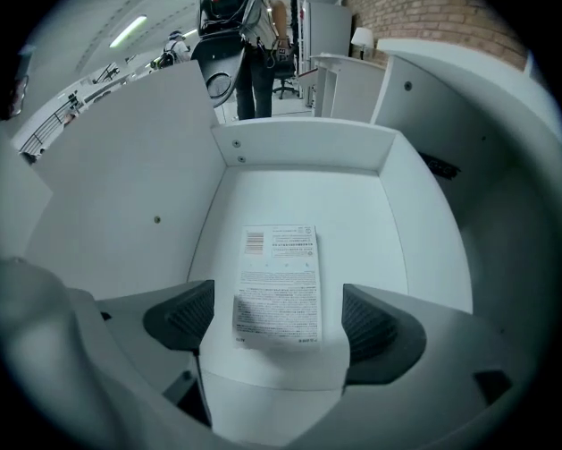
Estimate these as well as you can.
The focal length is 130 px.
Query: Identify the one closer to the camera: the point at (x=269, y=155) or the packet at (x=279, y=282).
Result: the packet at (x=279, y=282)
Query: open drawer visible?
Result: yep
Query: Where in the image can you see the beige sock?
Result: no beige sock in this image
